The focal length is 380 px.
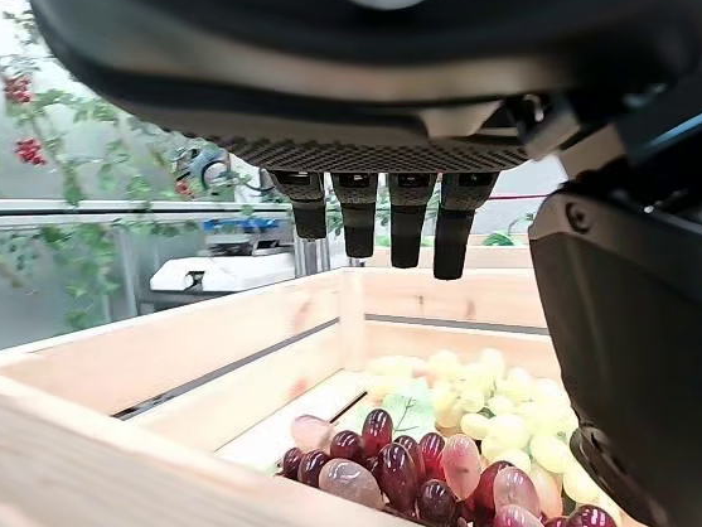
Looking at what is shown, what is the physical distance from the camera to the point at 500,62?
0.154ft

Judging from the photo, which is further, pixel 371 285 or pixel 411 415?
pixel 371 285

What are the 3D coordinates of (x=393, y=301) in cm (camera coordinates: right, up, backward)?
(6.0, -5.3, -52.0)

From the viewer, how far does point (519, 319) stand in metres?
0.436

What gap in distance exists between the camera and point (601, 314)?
65mm

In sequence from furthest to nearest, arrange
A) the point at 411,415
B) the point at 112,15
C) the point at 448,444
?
1. the point at 411,415
2. the point at 448,444
3. the point at 112,15

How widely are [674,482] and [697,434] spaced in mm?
14

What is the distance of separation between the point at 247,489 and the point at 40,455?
0.115 metres

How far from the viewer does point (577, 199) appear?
0.201 ft

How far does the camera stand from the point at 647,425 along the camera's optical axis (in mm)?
65

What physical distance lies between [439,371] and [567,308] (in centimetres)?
31.5

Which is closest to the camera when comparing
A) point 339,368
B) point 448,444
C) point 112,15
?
point 112,15

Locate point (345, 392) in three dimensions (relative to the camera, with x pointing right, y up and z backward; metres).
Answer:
(-0.005, -0.154, -0.447)

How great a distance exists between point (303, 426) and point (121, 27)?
25.7 centimetres

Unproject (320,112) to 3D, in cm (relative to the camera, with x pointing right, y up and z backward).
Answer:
(-0.4, 2.2, -5.9)

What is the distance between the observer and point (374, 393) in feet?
1.353

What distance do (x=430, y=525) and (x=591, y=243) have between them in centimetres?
18.4

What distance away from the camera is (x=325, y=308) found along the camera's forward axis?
499 millimetres

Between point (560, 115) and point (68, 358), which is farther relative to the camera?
point (68, 358)

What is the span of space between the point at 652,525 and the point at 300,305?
406 mm

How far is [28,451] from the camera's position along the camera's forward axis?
163mm

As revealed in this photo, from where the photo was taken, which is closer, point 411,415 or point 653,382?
point 653,382

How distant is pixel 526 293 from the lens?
43.2 centimetres
